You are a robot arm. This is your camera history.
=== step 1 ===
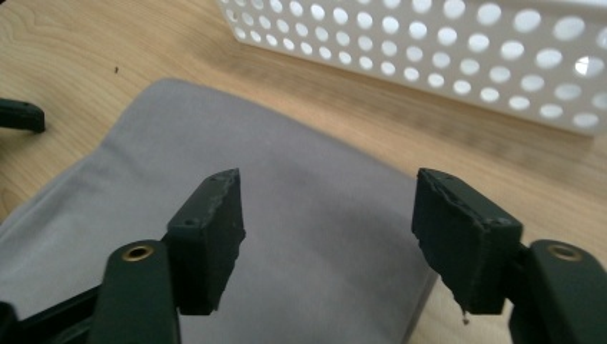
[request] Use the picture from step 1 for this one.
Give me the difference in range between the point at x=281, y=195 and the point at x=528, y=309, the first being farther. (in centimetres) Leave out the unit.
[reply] 10.8
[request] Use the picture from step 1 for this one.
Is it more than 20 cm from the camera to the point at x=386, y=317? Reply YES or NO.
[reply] NO
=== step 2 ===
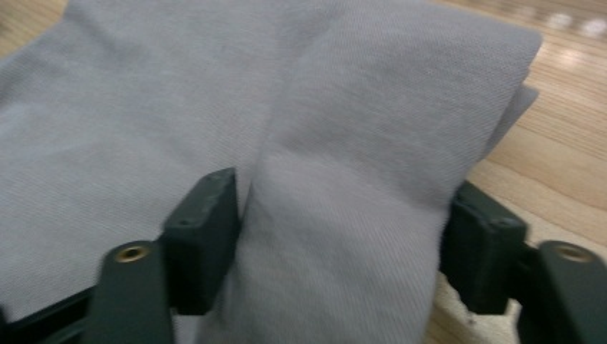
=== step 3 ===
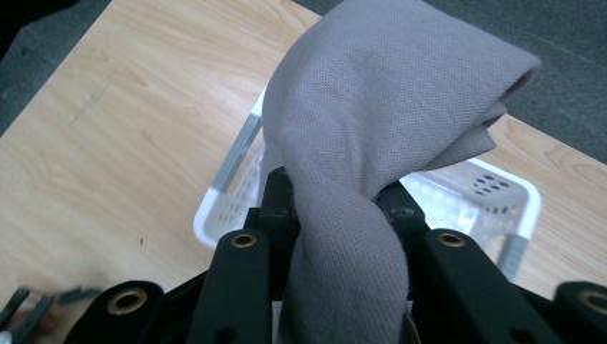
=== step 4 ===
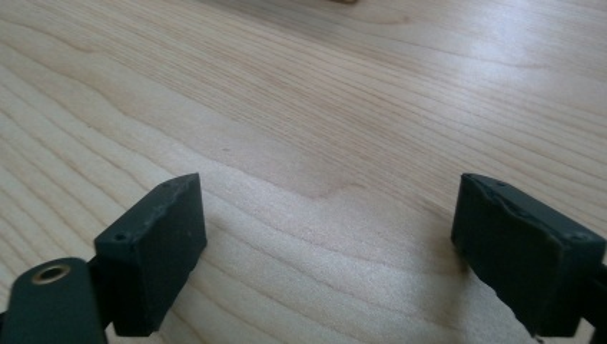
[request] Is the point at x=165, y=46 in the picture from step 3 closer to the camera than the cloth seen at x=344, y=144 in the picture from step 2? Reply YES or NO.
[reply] NO
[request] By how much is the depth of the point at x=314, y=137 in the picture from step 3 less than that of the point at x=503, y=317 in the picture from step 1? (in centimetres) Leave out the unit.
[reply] 4.3
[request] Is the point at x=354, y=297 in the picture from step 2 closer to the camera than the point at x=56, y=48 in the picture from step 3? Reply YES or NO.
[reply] YES
